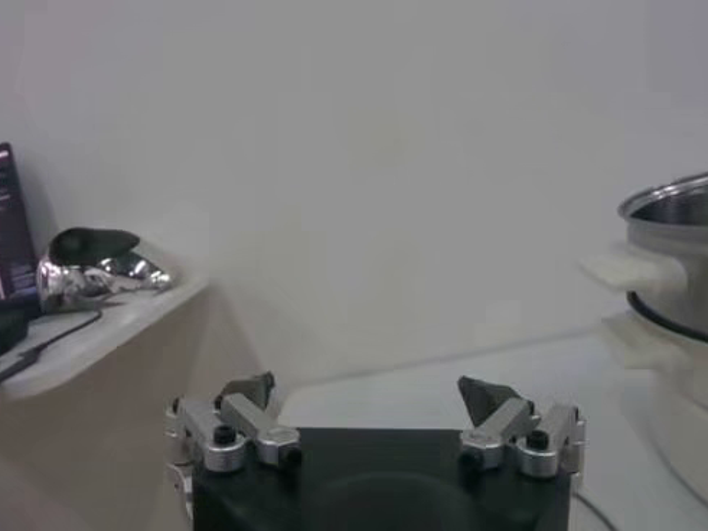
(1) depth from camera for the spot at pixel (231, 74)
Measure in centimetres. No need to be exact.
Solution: 64 cm
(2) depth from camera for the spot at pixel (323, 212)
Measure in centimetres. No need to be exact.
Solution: 66 cm
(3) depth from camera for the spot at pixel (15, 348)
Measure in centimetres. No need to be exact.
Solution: 48 cm
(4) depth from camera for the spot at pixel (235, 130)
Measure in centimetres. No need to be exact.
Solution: 65 cm
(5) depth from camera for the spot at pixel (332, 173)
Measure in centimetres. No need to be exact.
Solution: 65 cm
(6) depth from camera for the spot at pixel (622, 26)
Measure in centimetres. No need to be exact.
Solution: 59 cm
